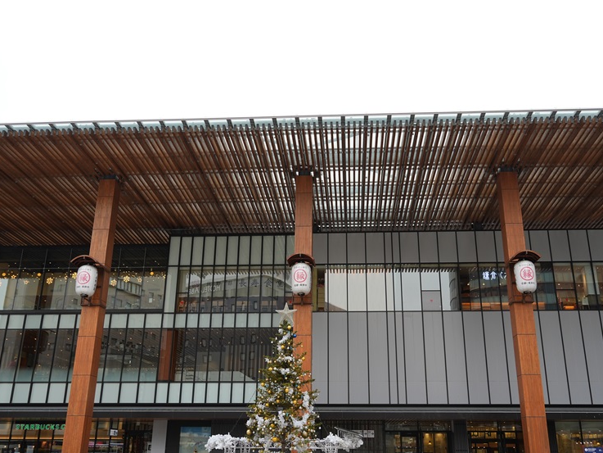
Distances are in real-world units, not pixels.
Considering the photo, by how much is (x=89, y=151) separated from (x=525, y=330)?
15.1 metres

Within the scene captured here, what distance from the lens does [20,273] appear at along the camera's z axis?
2741cm

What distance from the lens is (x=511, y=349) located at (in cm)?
2292

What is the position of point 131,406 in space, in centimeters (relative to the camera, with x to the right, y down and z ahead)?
(-707, 748, 2360)

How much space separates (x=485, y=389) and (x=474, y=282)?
4433mm

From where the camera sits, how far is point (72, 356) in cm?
2513

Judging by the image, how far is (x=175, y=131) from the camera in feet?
56.0

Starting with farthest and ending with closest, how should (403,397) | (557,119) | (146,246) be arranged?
(146,246), (403,397), (557,119)

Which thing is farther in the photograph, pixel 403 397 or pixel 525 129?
pixel 403 397

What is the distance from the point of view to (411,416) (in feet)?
70.9

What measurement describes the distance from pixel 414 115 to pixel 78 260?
11.8 metres

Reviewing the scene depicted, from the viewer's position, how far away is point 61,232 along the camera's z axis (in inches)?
1023

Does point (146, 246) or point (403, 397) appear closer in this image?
point (403, 397)

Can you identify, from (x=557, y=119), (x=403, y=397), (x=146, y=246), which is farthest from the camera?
(x=146, y=246)

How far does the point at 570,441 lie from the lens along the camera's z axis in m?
23.1

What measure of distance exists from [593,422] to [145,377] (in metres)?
18.9

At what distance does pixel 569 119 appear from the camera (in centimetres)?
1608

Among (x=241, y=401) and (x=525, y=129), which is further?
(x=241, y=401)

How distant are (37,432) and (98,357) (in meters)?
9.91

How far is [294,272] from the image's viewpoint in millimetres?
17948

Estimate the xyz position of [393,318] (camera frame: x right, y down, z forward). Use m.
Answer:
(3.92, 3.88, 23.76)

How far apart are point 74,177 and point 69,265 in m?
8.55

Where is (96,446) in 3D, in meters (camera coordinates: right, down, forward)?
(-9.10, 9.80, 25.30)
